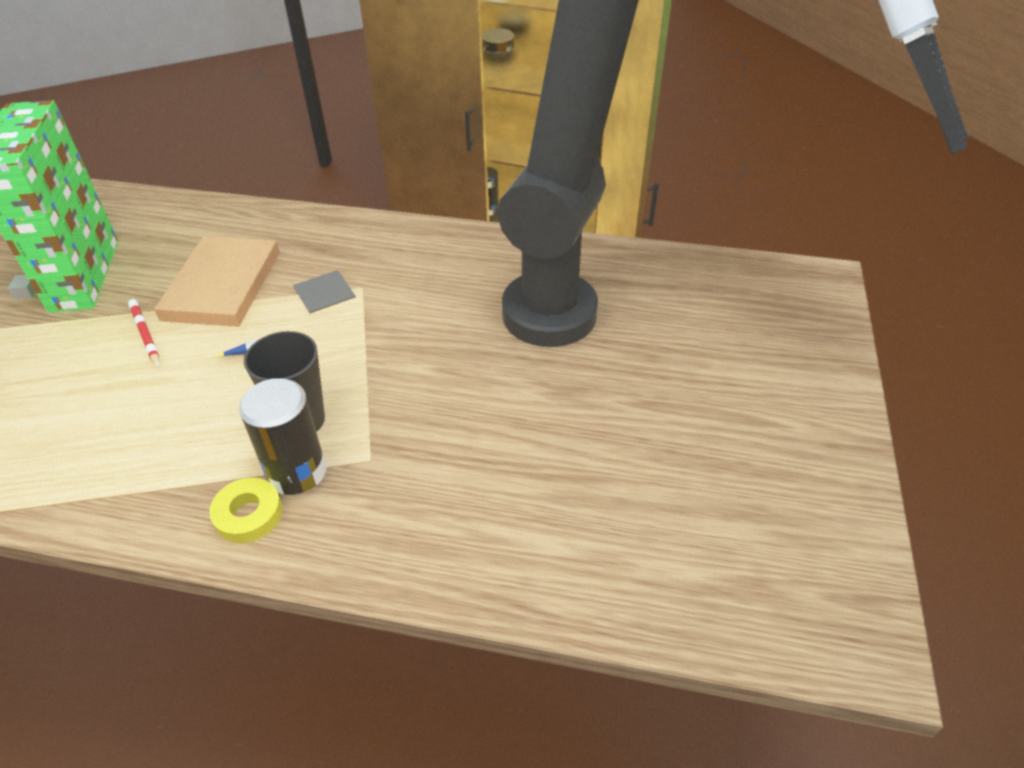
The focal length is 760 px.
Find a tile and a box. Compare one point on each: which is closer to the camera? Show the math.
Tile: pixel (324, 291), depth ≈ 107.4 cm
Box: pixel (51, 208), depth ≈ 97.3 cm
Compare the depths: 97.3 < 107.4
Answer: box
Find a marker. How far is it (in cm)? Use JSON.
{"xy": [144, 331], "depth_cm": 100.8}
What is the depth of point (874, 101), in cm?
304.2
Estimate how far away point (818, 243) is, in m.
2.387
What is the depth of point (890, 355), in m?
2.035
